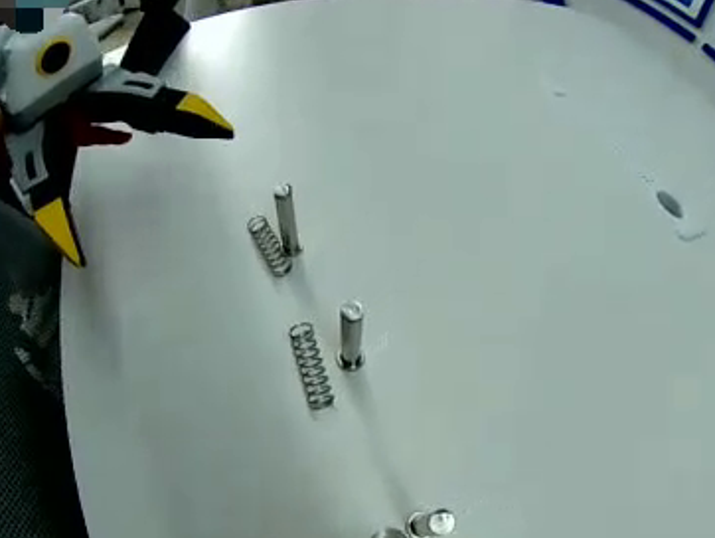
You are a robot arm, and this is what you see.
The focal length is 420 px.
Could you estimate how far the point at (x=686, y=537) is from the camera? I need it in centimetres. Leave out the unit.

17.5

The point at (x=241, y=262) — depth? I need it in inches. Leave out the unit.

11.7

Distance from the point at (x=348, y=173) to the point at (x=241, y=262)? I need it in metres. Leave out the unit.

0.123

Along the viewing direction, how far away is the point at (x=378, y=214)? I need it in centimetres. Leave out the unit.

32.7

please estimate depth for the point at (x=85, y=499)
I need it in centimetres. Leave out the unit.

19.2

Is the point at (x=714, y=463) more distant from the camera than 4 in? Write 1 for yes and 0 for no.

1

